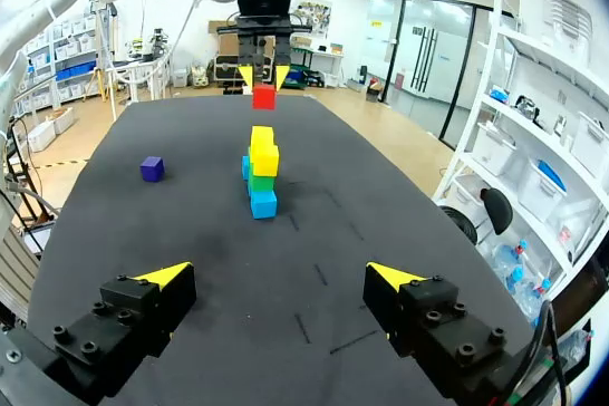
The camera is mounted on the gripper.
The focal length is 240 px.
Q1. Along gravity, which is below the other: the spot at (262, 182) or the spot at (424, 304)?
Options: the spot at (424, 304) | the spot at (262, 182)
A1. the spot at (262, 182)

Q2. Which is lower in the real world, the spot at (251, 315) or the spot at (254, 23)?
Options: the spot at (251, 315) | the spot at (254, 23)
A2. the spot at (251, 315)

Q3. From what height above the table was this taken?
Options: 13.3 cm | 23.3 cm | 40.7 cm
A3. 23.3 cm

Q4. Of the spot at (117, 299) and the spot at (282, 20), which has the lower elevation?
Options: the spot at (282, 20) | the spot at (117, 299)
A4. the spot at (117, 299)

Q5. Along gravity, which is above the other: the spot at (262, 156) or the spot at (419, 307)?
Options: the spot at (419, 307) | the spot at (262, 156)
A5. the spot at (419, 307)

